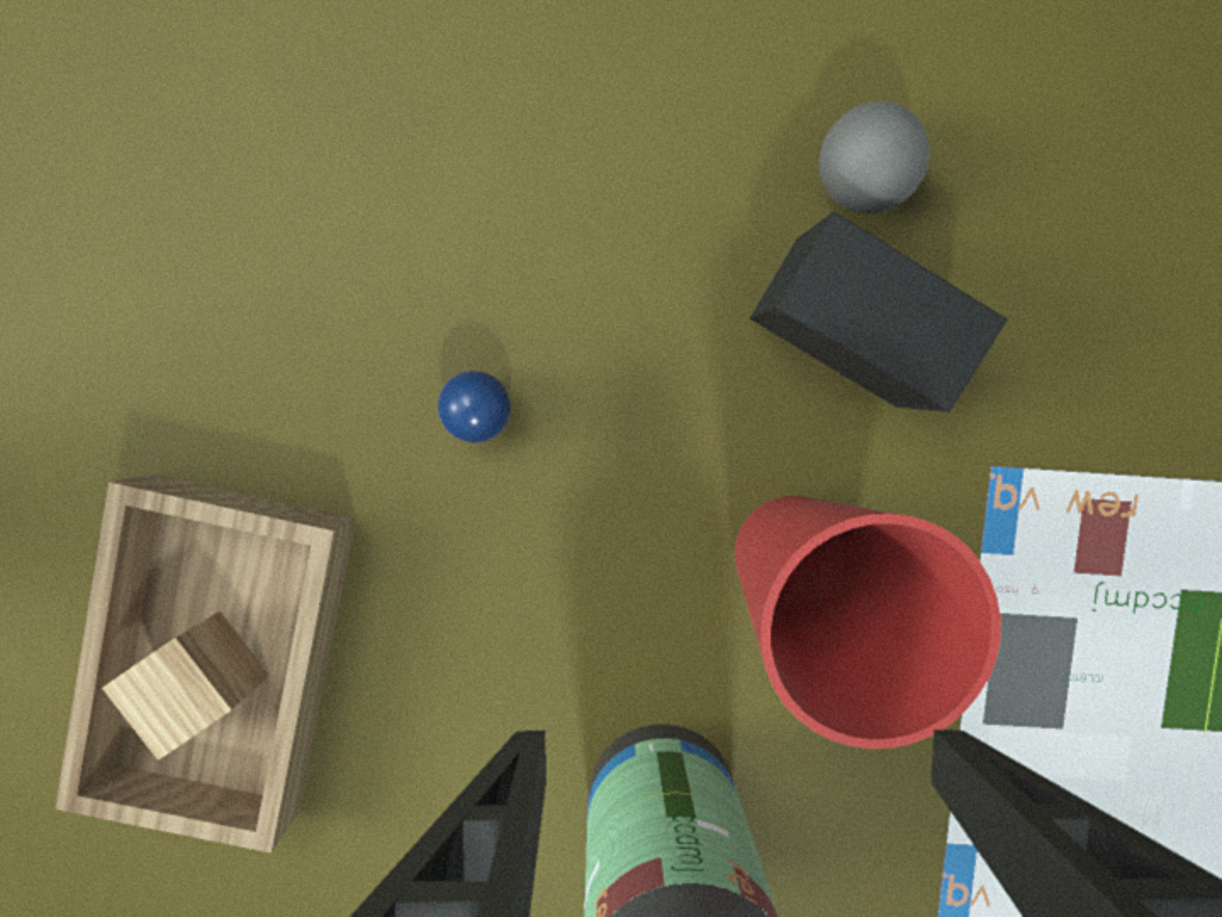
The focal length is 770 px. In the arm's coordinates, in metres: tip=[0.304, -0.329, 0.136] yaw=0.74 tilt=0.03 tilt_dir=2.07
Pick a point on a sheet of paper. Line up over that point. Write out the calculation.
Sheet of paper: pixel (1104, 658)
Where the gripper would land: (648, 510)
Error right in the image: about 0.214 m
Error up in the image: about -0.071 m
Image right, in the arm's axes = (cos(yaw), sin(yaw)) = (cos(0.74), sin(0.74)) = (0.738, 0.674)
Image up, in the arm's axes = (-sin(yaw), cos(yaw)) = (-0.674, 0.738)
Move = error right * image right + error up * image up = 0.214 * (0.738, 0.674) + (-0.071) * (-0.674, 0.738) = (0.206, 0.092) m
Goal = tip + move = (0.304, -0.329) + (0.206, 0.092) = (0.510, -0.237) m
Length of the move = sqrt(0.206^2 + 0.092^2) = 0.226 m
Already lined up (within 0.02 m)? 0.226 >= 0.02, so no
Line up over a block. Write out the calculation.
Block: pixel (187, 685)
Where the gripper would land: (648, 510)
Error right in the image: about -0.190 m
Error up in the image: about -0.065 m
Image right, in the arm's axes = (cos(yaw), sin(yaw)) = (cos(0.74), sin(0.74)) = (0.738, 0.674)
Image up, in the arm's axes = (-sin(yaw), cos(yaw)) = (-0.674, 0.738)
Move = error right * image right + error up * image up = -0.190 * (0.738, 0.674) + (-0.065) * (-0.674, 0.738) = (-0.096, -0.176) m
Goal = tip + move = (0.304, -0.329) + (-0.096, -0.176) = (0.208, -0.505) m
Length of the move = sqrt((-0.096)^2 + (-0.176)^2) = 0.200 m
Already lined up (within 0.02 m)? 0.200 >= 0.02, so no
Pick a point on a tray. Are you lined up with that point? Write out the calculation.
Tray: pixel (172, 595)
Where the gripper would land: (648, 510)
Error right in the image: about -0.216 m
Error up in the image: about -0.037 m
Image right, in the arm's axes = (cos(yaw), sin(yaw)) = (cos(0.74), sin(0.74)) = (0.738, 0.674)
Image up, in the arm's axes = (-sin(yaw), cos(yaw)) = (-0.674, 0.738)
Move = error right * image right + error up * image up = -0.216 * (0.738, 0.674) + (-0.037) * (-0.674, 0.738) = (-0.134, -0.173) m
Goal = tip + move = (0.304, -0.329) + (-0.134, -0.173) = (0.170, -0.502) m
Length of the move = sqrt((-0.134)^2 + (-0.173)^2) = 0.219 m
Lined up (within 0.02 m)? 0.219 >= 0.02, so no
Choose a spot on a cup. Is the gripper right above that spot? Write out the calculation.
Cup: pixel (866, 618)
Where the gripper would land: (648, 510)
Error right in the image: about 0.087 m
Error up in the image: about -0.038 m
Image right, in the arm's axes = (cos(yaw), sin(yaw)) = (cos(0.74), sin(0.74)) = (0.738, 0.674)
Image up, in the arm's axes = (-sin(yaw), cos(yaw)) = (-0.674, 0.738)
Move = error right * image right + error up * image up = 0.087 * (0.738, 0.674) + (-0.038) * (-0.674, 0.738) = (0.090, 0.031) m
Goal = tip + move = (0.304, -0.329) + (0.090, 0.031) = (0.394, -0.298) m
Length of the move = sqrt(0.090^2 + 0.031^2) = 0.095 m
Lined up (within 0.02 m)? 0.095 >= 0.02, so no
